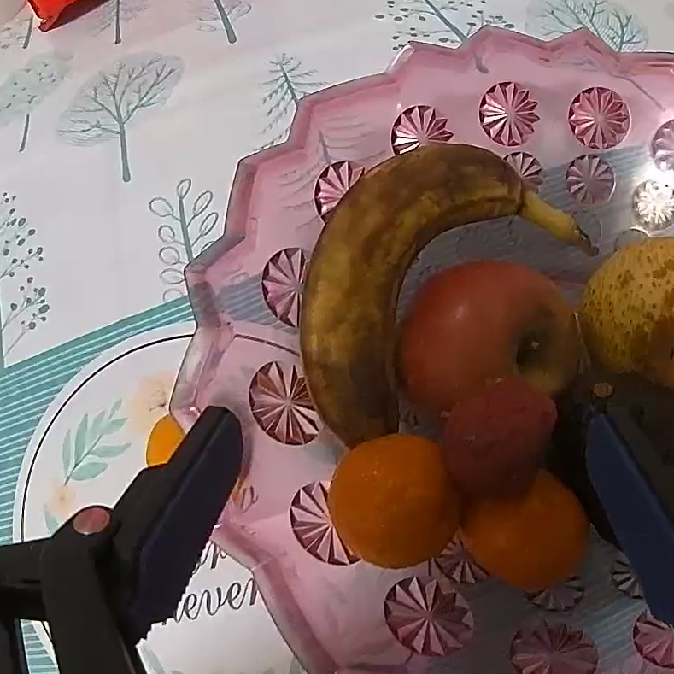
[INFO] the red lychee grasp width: 3 cm
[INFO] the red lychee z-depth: 13 cm
